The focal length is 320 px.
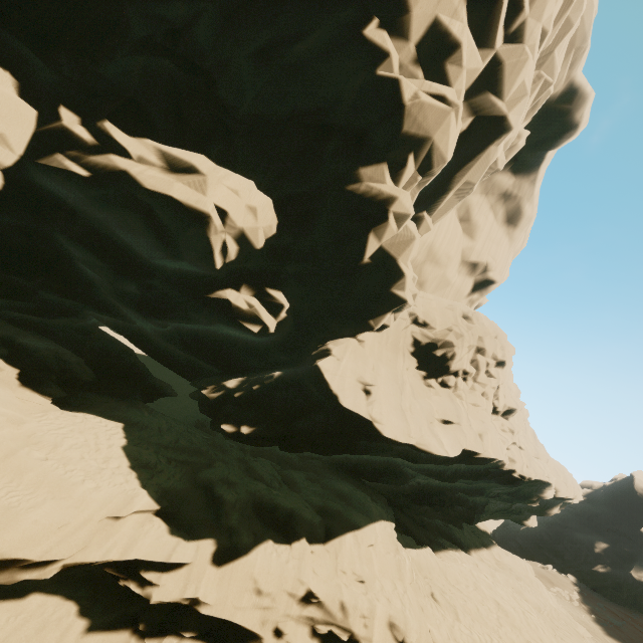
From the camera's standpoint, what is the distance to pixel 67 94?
10453mm

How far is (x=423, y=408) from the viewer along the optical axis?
13789 millimetres

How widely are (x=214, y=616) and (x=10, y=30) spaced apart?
63.8 feet

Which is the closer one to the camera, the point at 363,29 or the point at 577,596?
the point at 363,29

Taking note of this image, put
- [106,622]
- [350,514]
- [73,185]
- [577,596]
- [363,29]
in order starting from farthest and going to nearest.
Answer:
[577,596] → [350,514] → [363,29] → [73,185] → [106,622]

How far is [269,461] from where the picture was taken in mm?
18188

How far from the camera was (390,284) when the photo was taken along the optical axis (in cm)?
1514

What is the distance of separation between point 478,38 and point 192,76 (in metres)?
11.5

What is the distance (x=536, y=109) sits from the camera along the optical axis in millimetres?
20234

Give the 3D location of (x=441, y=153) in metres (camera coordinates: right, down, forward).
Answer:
(5.20, -7.28, 13.91)

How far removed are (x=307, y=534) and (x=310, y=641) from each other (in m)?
3.07

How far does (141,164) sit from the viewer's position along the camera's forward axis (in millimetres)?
10164

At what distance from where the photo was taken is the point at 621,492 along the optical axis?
184 feet

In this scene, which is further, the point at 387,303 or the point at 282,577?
the point at 387,303

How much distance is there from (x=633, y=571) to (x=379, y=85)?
65241mm

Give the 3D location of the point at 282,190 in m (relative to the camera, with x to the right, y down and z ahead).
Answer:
(-1.61, -5.44, 13.34)

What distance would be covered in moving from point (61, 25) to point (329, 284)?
13.7 metres

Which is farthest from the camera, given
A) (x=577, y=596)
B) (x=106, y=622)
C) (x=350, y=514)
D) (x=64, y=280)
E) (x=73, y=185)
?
(x=577, y=596)

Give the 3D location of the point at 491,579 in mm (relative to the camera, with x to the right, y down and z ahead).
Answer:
(9601, 14528, 18125)

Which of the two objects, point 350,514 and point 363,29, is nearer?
point 363,29

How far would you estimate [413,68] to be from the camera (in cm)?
1229

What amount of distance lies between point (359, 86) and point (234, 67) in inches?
193

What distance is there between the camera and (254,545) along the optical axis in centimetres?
1146
